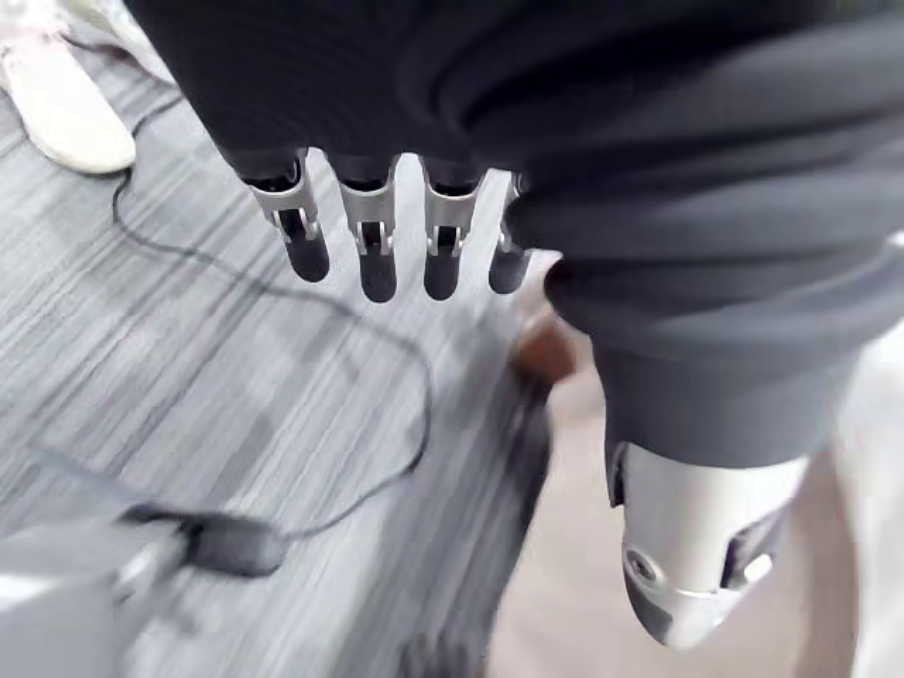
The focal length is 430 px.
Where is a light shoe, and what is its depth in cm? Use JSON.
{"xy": [71, 120], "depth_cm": 55.8}
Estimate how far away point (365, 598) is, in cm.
54.8
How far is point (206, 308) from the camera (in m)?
0.595
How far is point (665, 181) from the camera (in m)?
0.051
